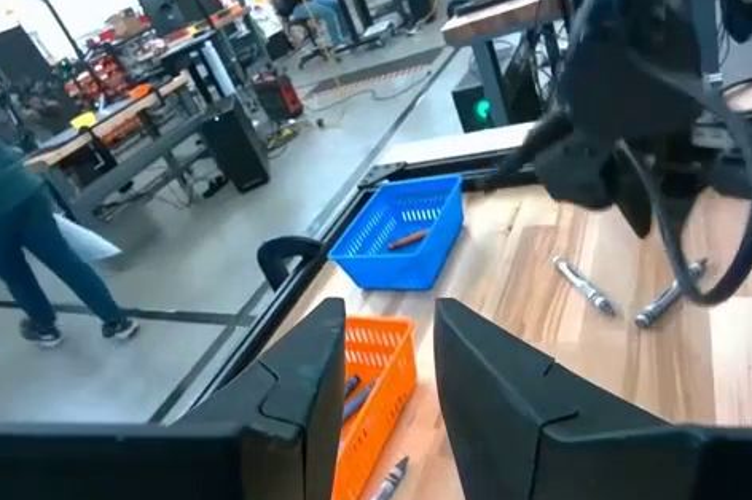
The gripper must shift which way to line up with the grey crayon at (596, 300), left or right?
right

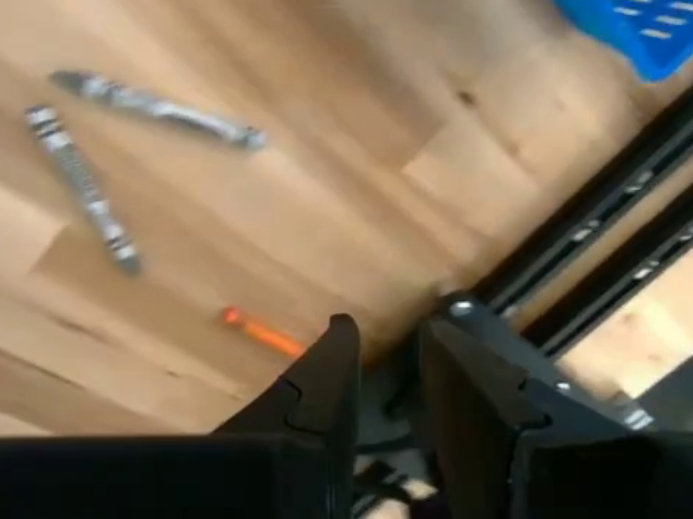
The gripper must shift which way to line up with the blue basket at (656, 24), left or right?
right

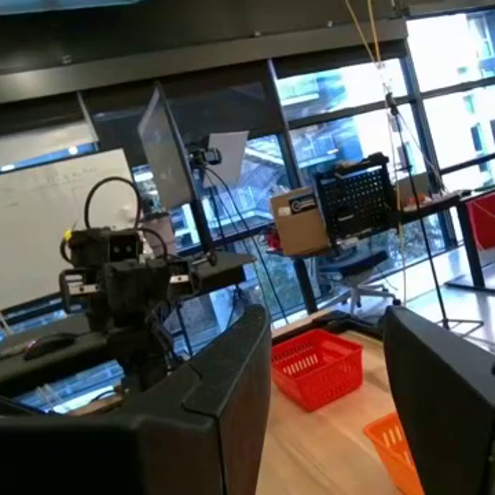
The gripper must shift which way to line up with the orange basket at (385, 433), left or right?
right

